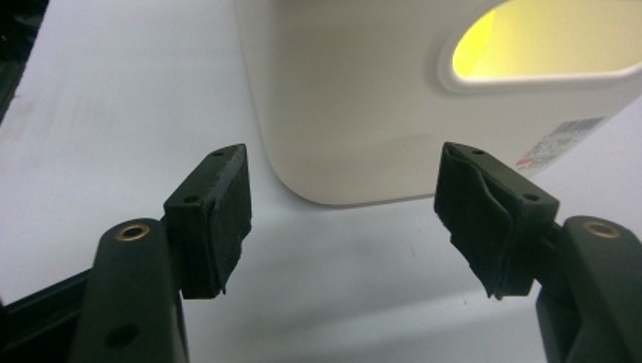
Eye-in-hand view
### Tell me the distance from the camera to the bin at x=356, y=91.
The bin at x=356, y=91 lies at roughly 0.098m from the camera.

### How far would I have to move to get from the surface at x=571, y=191 to the bin at x=356, y=91 in a straight line?
The Euclidean distance from the surface at x=571, y=191 to the bin at x=356, y=91 measures 0.180m.

### Now find how far the surface at x=288, y=301 is from the surface at x=359, y=64.
The estimated distance from the surface at x=288, y=301 to the surface at x=359, y=64 is 0.099m.

### How far does the camera sit from the surface at x=55, y=256?
Looking through the camera, the surface at x=55, y=256 is about 0.135m away.

### Which is at less depth: the surface at x=571, y=191 or the surface at x=288, y=301?
Of the surface at x=571, y=191 and the surface at x=288, y=301, the lower depth value goes to the surface at x=288, y=301.

### Please report the distance between the lens and the surface at x=24, y=109.
The surface at x=24, y=109 has a depth from the camera of 0.175m.

